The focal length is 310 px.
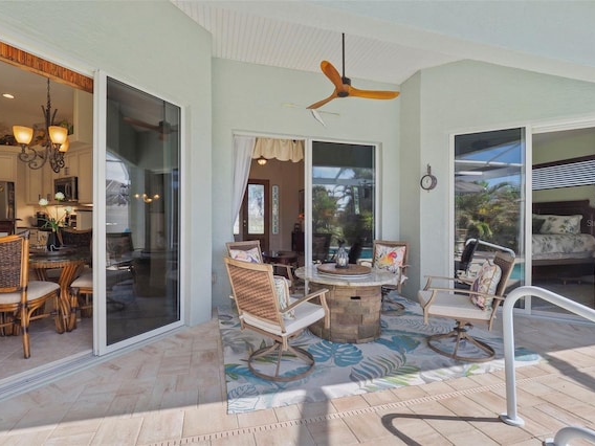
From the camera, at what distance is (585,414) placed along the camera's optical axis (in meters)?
2.07

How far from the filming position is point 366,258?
17.2ft

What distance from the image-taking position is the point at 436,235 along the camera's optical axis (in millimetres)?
4594

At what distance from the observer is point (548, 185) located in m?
6.94

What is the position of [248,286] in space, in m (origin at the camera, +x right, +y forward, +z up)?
(-0.38, 2.37, -0.49)

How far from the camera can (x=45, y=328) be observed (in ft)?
10.8

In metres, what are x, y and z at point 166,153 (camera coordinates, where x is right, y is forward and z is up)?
(-1.46, 3.38, 0.77)

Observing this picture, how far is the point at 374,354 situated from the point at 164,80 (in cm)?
343

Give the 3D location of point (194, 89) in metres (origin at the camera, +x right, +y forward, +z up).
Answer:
(-1.20, 3.56, 1.55)

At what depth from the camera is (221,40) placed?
3885mm

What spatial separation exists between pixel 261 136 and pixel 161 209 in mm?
1911

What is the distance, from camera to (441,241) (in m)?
4.58

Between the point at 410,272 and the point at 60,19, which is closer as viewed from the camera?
the point at 60,19

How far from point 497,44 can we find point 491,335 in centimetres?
282

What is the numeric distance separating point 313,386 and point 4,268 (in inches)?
106

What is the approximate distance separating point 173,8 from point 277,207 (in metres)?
5.73

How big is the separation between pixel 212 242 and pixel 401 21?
319cm

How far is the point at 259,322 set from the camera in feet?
8.00

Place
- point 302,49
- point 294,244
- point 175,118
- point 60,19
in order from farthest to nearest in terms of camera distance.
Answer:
point 294,244 > point 302,49 > point 175,118 > point 60,19

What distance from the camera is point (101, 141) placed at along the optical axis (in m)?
2.67

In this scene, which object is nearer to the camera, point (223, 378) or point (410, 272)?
point (223, 378)

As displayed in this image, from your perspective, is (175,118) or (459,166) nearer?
(175,118)

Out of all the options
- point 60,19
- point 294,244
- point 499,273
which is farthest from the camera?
point 294,244
